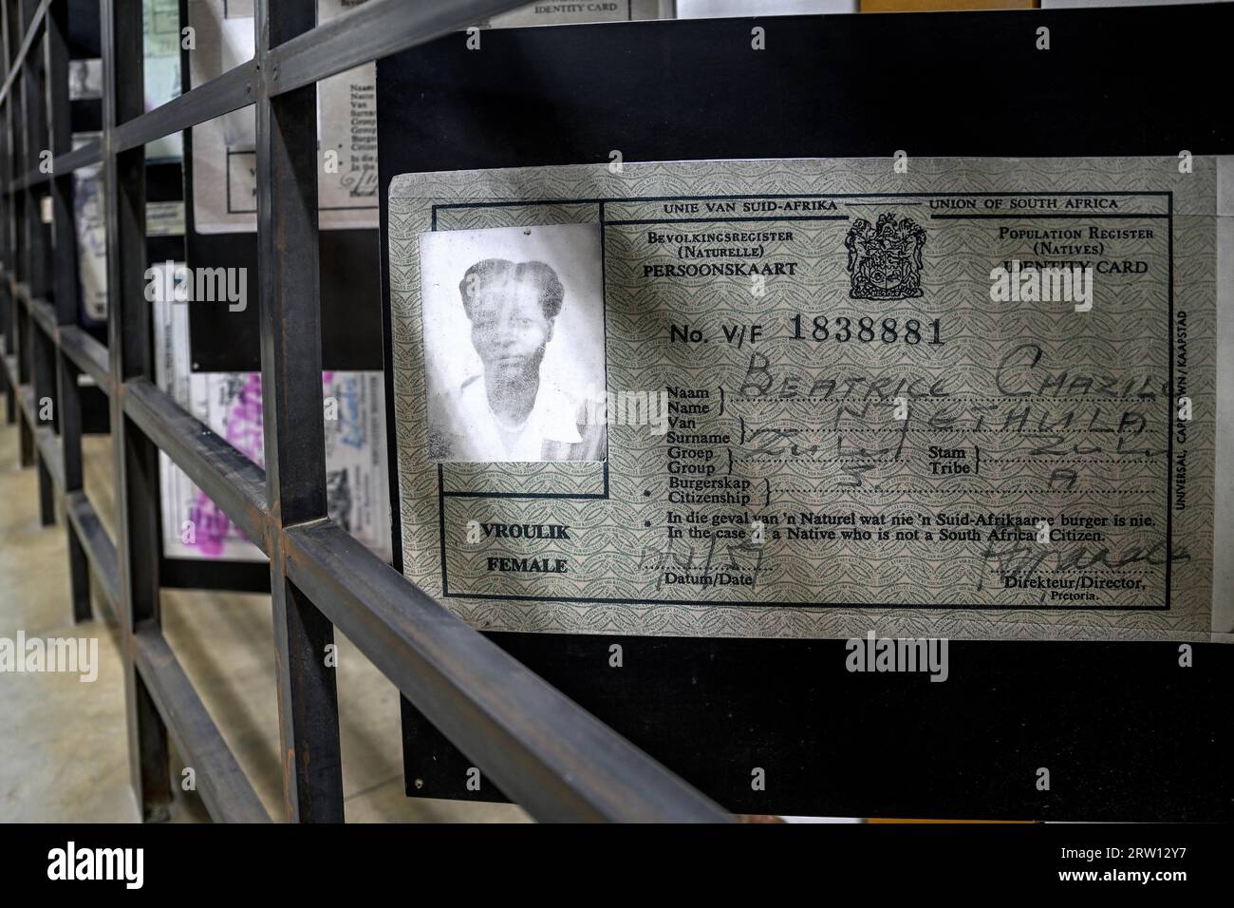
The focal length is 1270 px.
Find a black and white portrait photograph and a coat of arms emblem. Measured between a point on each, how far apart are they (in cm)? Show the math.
Black and white portrait photograph: pixel (514, 342), depth: about 99.8 cm
Coat of arms emblem: pixel (885, 258), depth: about 95.2 cm
Difference across the image: about 28.8 cm
Depth difference = 99.8 - 95.2 = 4.6 cm
Straight-line distance = sqrt(difference across the image^2 + depth difference^2) = sqrt(28.8^2 + 4.6^2) = 29.2 cm
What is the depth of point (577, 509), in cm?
100.9
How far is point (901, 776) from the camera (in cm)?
99.8
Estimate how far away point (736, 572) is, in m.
0.995
